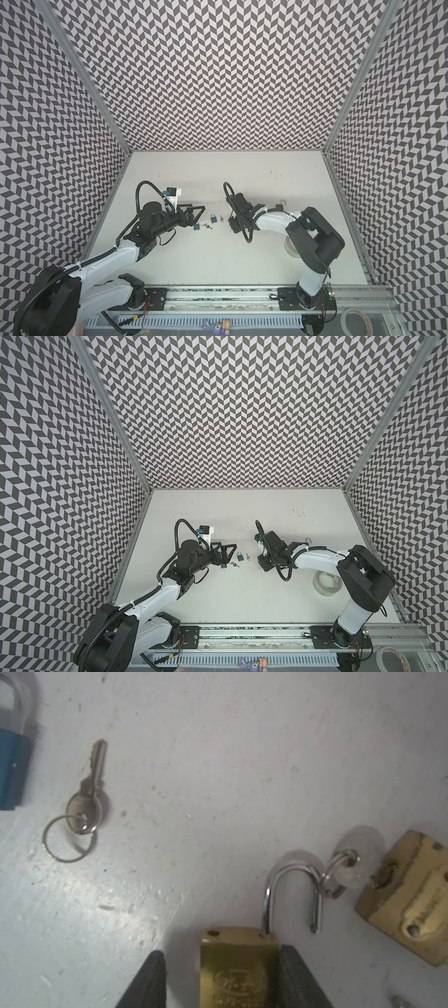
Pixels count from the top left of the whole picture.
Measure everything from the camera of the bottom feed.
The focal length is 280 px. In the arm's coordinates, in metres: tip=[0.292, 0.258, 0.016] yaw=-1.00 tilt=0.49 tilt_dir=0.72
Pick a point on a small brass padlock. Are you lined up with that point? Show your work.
Small brass padlock: at (238, 980)
Spot straight below the gripper: (211, 972)
Error right in the image: about 0.009 m
Error up in the image: about 0.006 m (measured in the arm's xy plane; from this camera angle, the point appears below the landing spot)
Image right, in the arm's axes = (cos(yaw), sin(yaw)) = (cos(-1.00), sin(-1.00)) = (0.540, -0.841)
Image up, in the arm's axes = (-sin(yaw), cos(yaw)) = (0.841, 0.540)
Move = error right * image right + error up * image up = 0.009 * (0.540, -0.841) + 0.006 * (0.841, 0.540) = (0.010, -0.004) m
New position = tip + move = (0.292, 0.258) + (0.010, -0.004) = (0.302, 0.254) m
Distance to move = sqrt(0.010^2 + (-0.004)^2) = 0.011 m
Lined up (within 0.02 m)? 0.011 < 0.02, so yes
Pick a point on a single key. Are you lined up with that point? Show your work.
Single key: at (87, 792)
Spot straight below the gripper: (211, 972)
Error right in the image: about -0.041 m
Error up in the image: about 0.057 m
Image right, in the arm's axes = (cos(yaw), sin(yaw)) = (cos(-1.00), sin(-1.00)) = (0.540, -0.841)
Image up, in the arm's axes = (-sin(yaw), cos(yaw)) = (0.841, 0.540)
Move = error right * image right + error up * image up = -0.041 * (0.540, -0.841) + 0.057 * (0.841, 0.540) = (0.026, 0.065) m
New position = tip + move = (0.292, 0.258) + (0.026, 0.065) = (0.318, 0.323) m
Distance to move = sqrt(0.026^2 + 0.065^2) = 0.070 m
Lined up (within 0.02 m)? 0.070 >= 0.02, so no
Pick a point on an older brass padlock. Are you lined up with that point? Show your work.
Older brass padlock: at (427, 901)
Spot straight below the gripper: (211, 972)
Error right in the image: about 0.063 m
Error up in the image: about 0.026 m
Image right, in the arm's axes = (cos(yaw), sin(yaw)) = (cos(-1.00), sin(-1.00)) = (0.540, -0.841)
Image up, in the arm's axes = (-sin(yaw), cos(yaw)) = (0.841, 0.540)
Move = error right * image right + error up * image up = 0.063 * (0.540, -0.841) + 0.026 * (0.841, 0.540) = (0.056, -0.039) m
New position = tip + move = (0.292, 0.258) + (0.056, -0.039) = (0.348, 0.219) m
Distance to move = sqrt(0.056^2 + (-0.039)^2) = 0.068 m
Lined up (within 0.02 m)? 0.068 >= 0.02, so no
